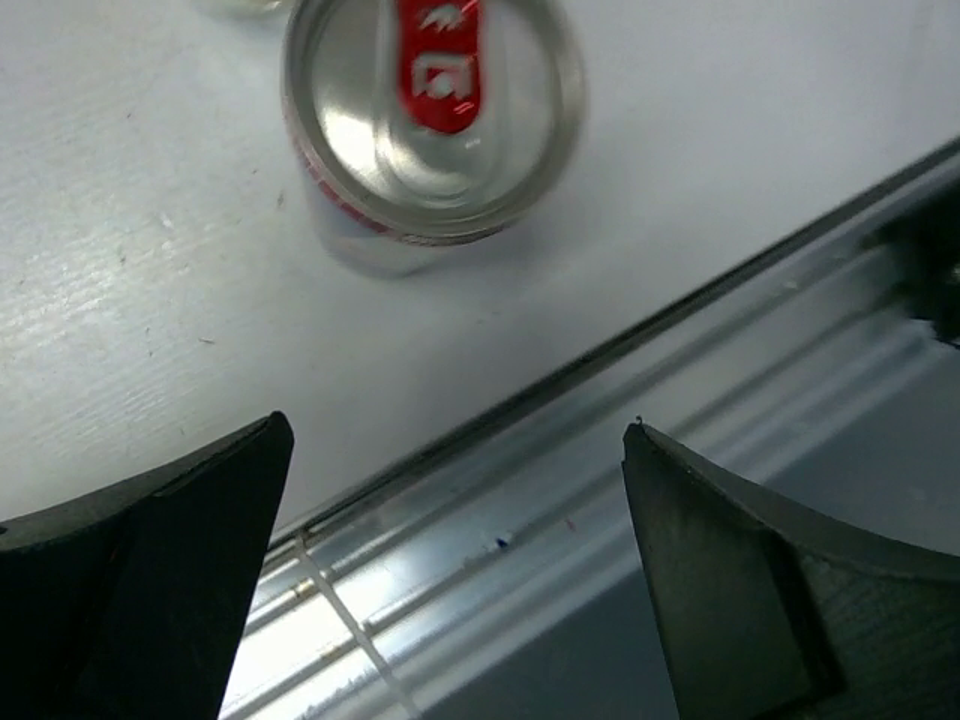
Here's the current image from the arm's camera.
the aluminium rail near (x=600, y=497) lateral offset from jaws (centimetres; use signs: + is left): -6
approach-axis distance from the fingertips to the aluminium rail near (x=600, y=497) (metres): 0.04
